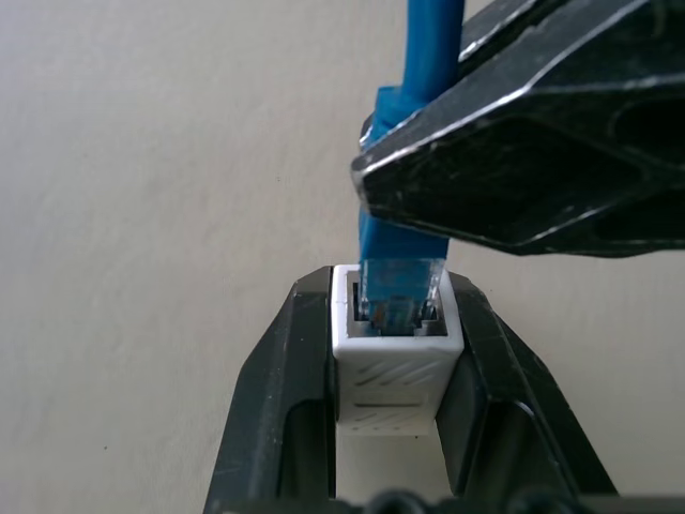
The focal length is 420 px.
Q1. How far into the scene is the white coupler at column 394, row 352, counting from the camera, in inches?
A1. approx. 2.6 in

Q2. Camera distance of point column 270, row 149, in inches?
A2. approx. 5.1 in

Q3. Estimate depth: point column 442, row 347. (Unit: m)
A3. approx. 0.066 m

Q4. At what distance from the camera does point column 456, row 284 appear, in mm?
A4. approx. 83 mm

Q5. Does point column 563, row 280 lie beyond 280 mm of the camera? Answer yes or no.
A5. no

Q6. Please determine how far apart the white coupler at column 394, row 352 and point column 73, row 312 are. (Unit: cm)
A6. approx. 8.5 cm

